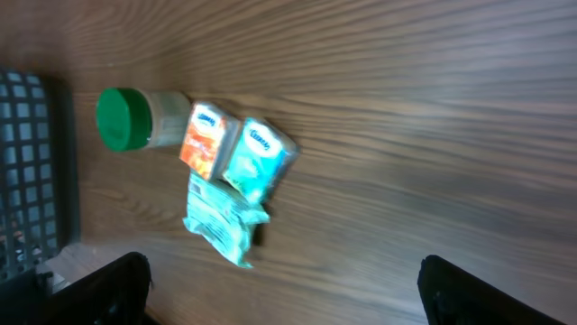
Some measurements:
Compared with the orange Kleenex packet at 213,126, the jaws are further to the right in the image.
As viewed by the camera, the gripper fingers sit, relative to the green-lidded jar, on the right.
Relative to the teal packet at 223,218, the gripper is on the right.
